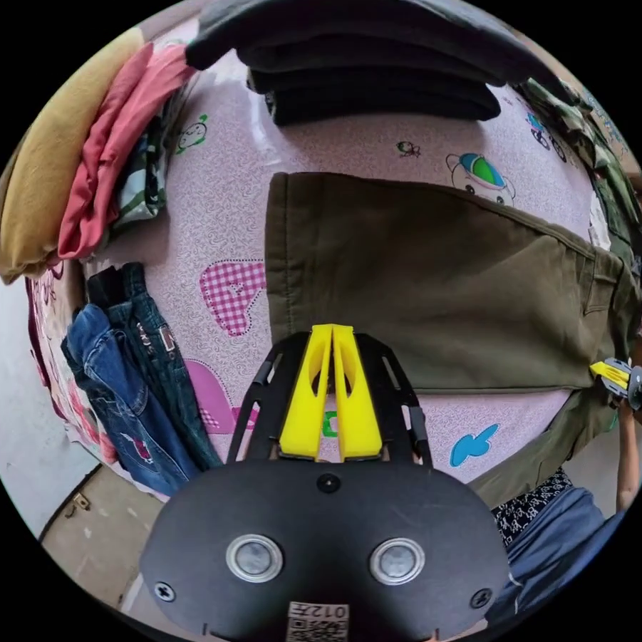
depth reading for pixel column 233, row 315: 23.3 cm
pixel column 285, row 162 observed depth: 18.6 cm
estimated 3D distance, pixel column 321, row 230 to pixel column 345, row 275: 5.4 cm
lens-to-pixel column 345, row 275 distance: 20.6 cm
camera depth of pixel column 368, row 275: 20.4 cm
